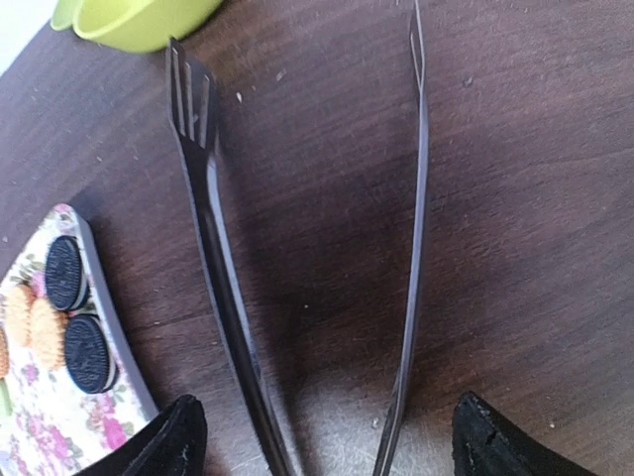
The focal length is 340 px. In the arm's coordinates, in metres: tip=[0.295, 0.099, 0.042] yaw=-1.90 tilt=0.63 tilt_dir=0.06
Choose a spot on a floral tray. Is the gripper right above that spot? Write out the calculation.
Floral tray: at (60, 428)
Going straight down, the gripper lands at: (350, 386)
Gap right in the picture ≈ -0.206 m
Gap up in the picture ≈ -0.067 m
Picture right, in the arm's axes = (cos(yaw), sin(yaw)) = (cos(-1.90), sin(-1.90)) = (-0.323, -0.946)
Picture up, in the arm's axes = (-sin(yaw), cos(yaw)) = (0.946, -0.323)
Move = gap right × picture right + gap up × picture up = -0.206 × (-0.323, -0.946) + (-0.067) × (0.946, -0.323) = (0.003, 0.217) m
Target = tip + move = (0.295, 0.099) + (0.003, 0.217) = (0.298, 0.316) m
Length of the move = √(0.003² + 0.217²) = 0.217 m
Lined up (within 0.02 m)? 0.217 ≥ 0.02, so no
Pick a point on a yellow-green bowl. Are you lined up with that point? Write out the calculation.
Yellow-green bowl: at (129, 25)
Going straight down, the gripper lands at: (350, 386)
Gap right in the picture ≈ -0.095 m
Gap up in the picture ≈ 0.168 m
Picture right, in the arm's axes = (cos(yaw), sin(yaw)) = (cos(-1.90), sin(-1.90)) = (-0.323, -0.946)
Picture up, in the arm's axes = (-sin(yaw), cos(yaw)) = (0.946, -0.323)
Move = gap right × picture right + gap up × picture up = -0.095 × (-0.323, -0.946) + 0.168 × (0.946, -0.323) = (0.190, 0.036) m
Target = tip + move = (0.295, 0.099) + (0.190, 0.036) = (0.485, 0.135) m
Length of the move = √(0.190² + 0.036²) = 0.193 m
Lined up (within 0.02 m)? 0.193 ≥ 0.02, so no
